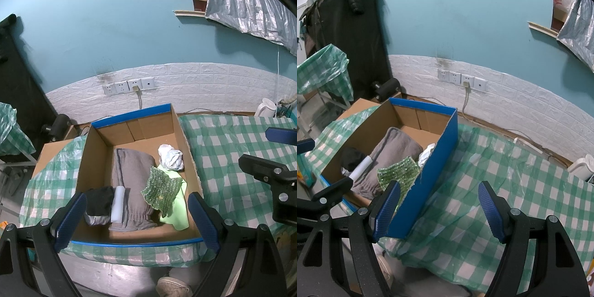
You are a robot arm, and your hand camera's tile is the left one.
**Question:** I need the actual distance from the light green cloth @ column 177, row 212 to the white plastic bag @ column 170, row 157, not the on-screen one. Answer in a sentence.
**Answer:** Measured in 3D, the distance from the light green cloth @ column 177, row 212 to the white plastic bag @ column 170, row 157 is 12.0 cm.

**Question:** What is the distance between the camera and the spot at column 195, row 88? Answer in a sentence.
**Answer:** As far as I can tell, the spot at column 195, row 88 is 80.4 cm from the camera.

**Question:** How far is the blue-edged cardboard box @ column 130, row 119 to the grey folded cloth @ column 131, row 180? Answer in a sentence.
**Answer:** The vector from the blue-edged cardboard box @ column 130, row 119 to the grey folded cloth @ column 131, row 180 has a length of 16.3 cm.

